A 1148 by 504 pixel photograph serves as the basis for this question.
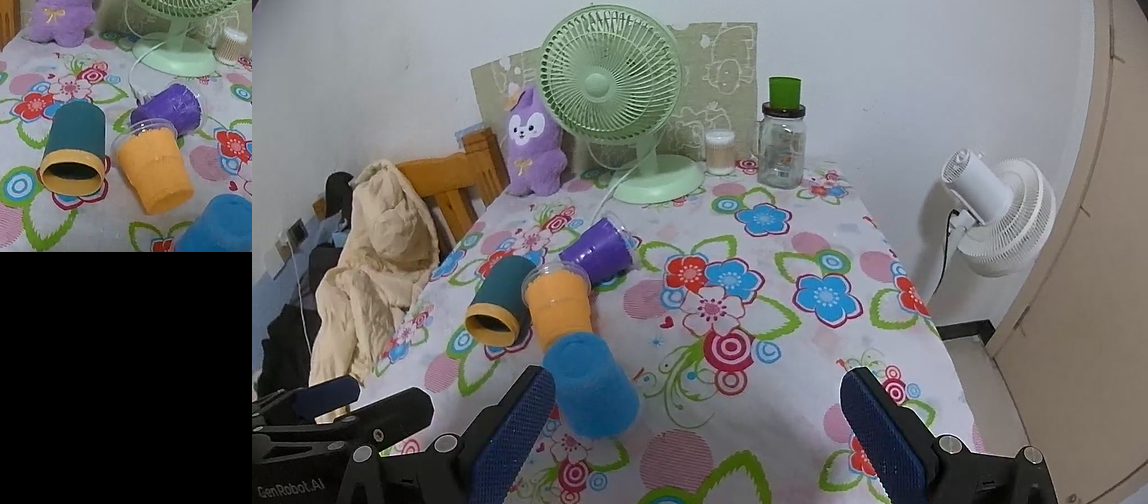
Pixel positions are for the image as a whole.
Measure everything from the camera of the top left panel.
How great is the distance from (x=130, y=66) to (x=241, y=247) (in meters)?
0.412

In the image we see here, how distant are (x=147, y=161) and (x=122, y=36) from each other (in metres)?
0.447

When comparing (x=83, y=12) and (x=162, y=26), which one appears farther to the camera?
(x=162, y=26)

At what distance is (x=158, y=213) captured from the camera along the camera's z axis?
306 millimetres

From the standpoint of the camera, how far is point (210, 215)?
217 millimetres

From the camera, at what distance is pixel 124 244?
27.3cm

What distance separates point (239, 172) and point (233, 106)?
164mm

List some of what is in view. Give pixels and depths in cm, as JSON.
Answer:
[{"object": "purple cup", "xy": [171, 107], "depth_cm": 36.1}, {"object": "blue cup", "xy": [217, 247], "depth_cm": 20.5}, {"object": "orange cup", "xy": [157, 167], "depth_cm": 28.3}, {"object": "dark teal cup", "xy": [76, 149], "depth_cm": 28.8}, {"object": "small container", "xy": [231, 45], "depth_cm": 59.4}]

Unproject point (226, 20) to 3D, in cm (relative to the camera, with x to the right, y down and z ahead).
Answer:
(22.7, -26.1, 63.7)

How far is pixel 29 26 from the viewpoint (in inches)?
23.42

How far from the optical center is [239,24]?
2.097 feet

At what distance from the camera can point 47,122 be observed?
40.3 cm

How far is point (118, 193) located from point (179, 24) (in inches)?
14.72

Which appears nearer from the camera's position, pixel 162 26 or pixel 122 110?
pixel 122 110

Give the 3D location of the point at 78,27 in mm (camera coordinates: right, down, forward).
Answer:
(-97, -204, 572)

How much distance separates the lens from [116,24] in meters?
0.668

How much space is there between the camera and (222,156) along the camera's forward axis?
0.387 m

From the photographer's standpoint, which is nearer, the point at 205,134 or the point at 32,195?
the point at 32,195
